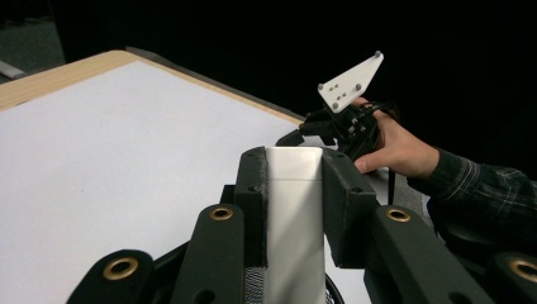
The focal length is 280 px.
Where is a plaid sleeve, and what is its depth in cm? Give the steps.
Location: (490, 191)
Opposite edges: (471, 214), (494, 166)
Size in the image = √((494 - 471)² + (214 - 166)²) = 53 px
True size ≈ 7.0 cm
Distance = focal length · true size / size in the image = 280 · 7.0 / 53 = 37.0 cm
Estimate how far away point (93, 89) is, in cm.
43.0
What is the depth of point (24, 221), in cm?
25.3
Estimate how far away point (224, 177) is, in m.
0.351
